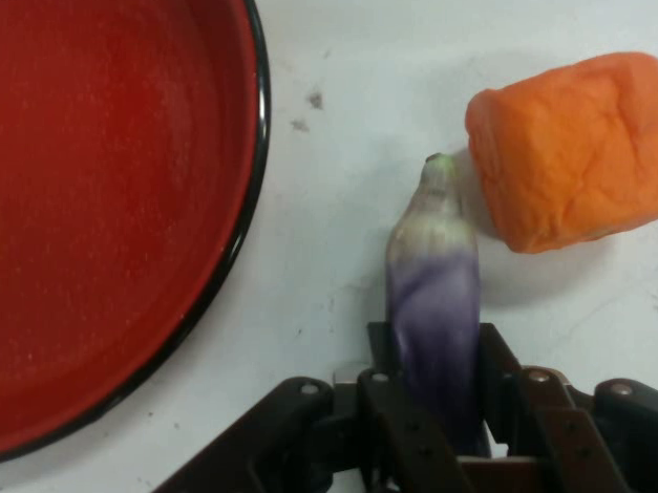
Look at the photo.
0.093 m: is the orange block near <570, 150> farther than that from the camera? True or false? True.
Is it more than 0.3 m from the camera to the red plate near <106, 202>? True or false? False.
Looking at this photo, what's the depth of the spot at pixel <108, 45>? 0.246 m.
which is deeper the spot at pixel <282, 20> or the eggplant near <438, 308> The spot at pixel <282, 20>.
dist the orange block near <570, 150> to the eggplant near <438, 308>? 0.052 m.
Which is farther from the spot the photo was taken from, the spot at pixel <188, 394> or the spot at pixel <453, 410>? The spot at pixel <188, 394>.
